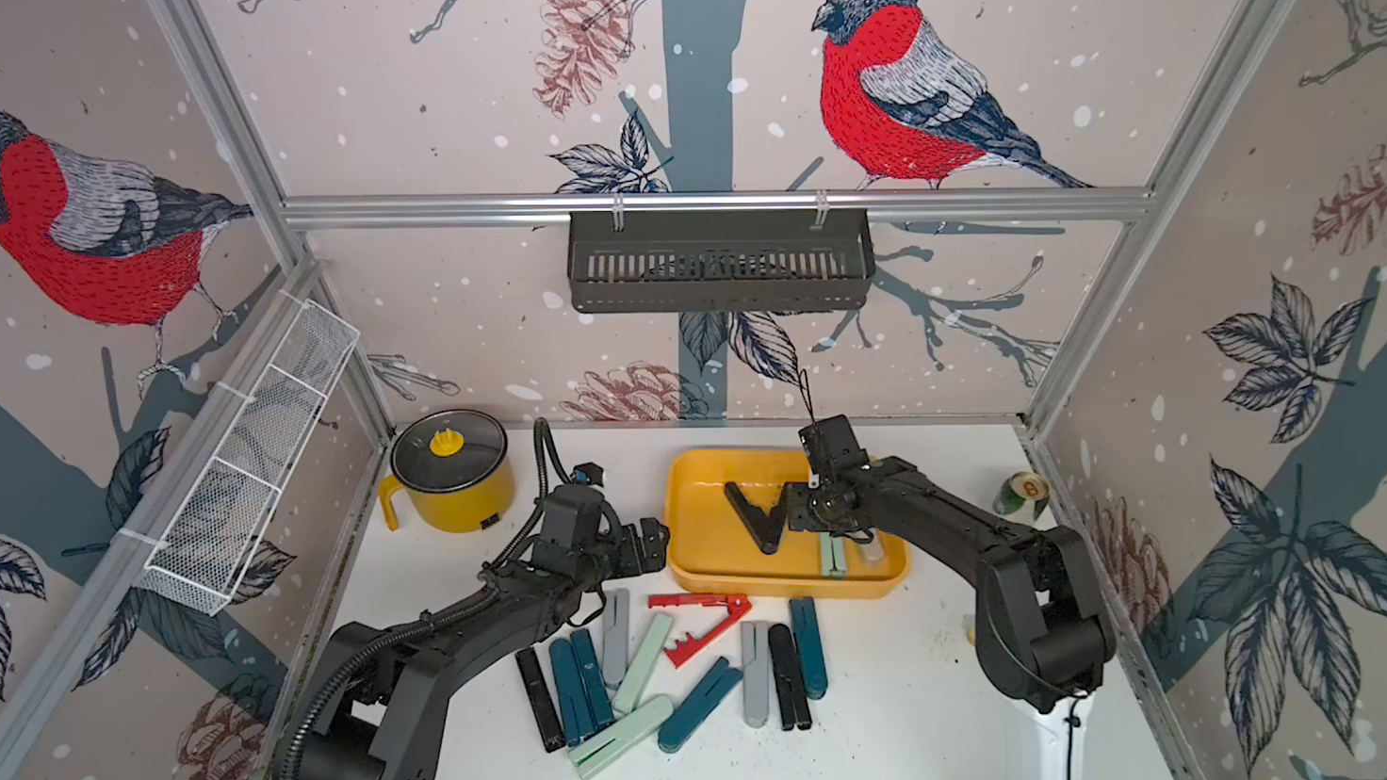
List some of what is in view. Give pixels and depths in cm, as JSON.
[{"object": "dark teal right pruning pliers", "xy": [806, 628], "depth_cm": 95.1}, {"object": "black left pruning pliers", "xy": [534, 678], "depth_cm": 90.0}, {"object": "red open pruning pliers", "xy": [689, 649], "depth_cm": 93.9}, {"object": "black middle pruning pliers", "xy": [792, 703], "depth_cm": 88.7}, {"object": "yellow electric cooking pot", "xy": [451, 464], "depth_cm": 103.2}, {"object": "dark teal angled pruning pliers", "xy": [721, 676], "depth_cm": 91.0}]
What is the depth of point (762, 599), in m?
0.995
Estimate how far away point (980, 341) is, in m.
1.158
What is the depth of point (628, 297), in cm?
92.9
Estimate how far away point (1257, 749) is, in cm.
79.1
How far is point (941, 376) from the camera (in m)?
1.210
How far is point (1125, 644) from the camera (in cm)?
100.1
